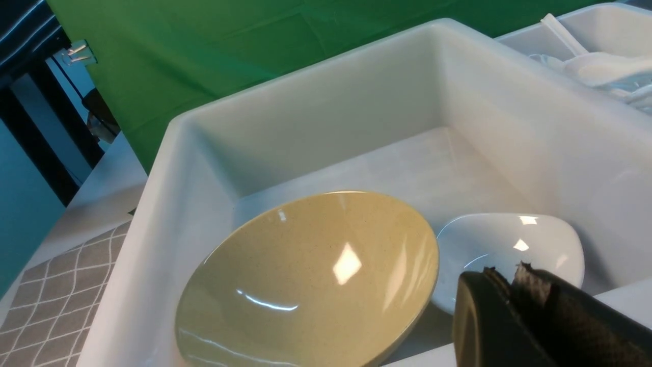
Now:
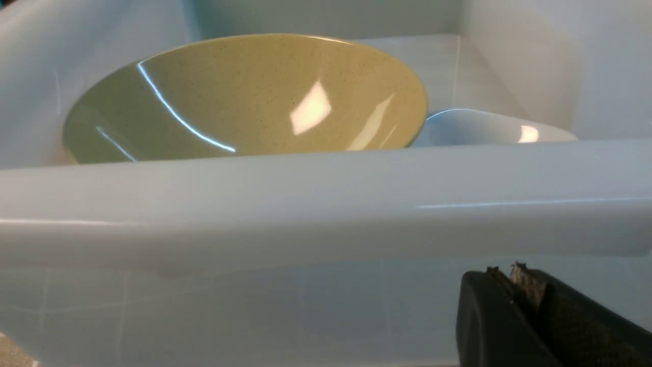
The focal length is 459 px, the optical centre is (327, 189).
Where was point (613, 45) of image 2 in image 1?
[567, 149]
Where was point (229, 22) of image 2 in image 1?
[255, 173]
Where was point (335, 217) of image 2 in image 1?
out of view
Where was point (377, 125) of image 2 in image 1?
[403, 259]
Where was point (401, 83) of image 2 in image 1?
[412, 222]
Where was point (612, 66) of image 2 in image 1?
[572, 165]
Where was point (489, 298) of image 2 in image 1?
on the gripper
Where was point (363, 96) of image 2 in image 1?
[385, 234]
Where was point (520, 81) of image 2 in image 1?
[508, 168]
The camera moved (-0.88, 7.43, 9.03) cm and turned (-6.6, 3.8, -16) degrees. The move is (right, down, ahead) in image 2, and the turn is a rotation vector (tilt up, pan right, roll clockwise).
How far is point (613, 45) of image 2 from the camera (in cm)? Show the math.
Match in image 1: (567, 149)
Lens distortion: small
Without the rotation = (567, 149) rotated by (6.6, -3.8, 16) degrees = (540, 160)
Parallax in y = 160 - 45 = 115 px
Pixels from centre = 160 - 189 = -29 px
Depth = (focal length × move down - pixels from centre × move ahead) / parallax = (459 × 7.43 - (-29) × 9.03) / 115 = (3410.37 - (-261.87)) / 115 = 3672.24 / 115 = 31.9 cm
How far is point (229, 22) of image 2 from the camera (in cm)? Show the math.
Match in image 1: (255, 173)
Lens distortion: small
Without the rotation = (255, 173) rotated by (6.6, -3.8, 16) degrees = (238, 96)
Parallax in y = 96 - 22 = 74 px
Pixels from centre = 96 - 189 = -93 px
Depth = (focal length × move down - pixels from centre × move ahead) / parallax = (459 × 7.43 - (-93) × 9.03) / 74 = (3410.37 - (-839.79)) / 74 = 4250.16 / 74 = 57.4 cm
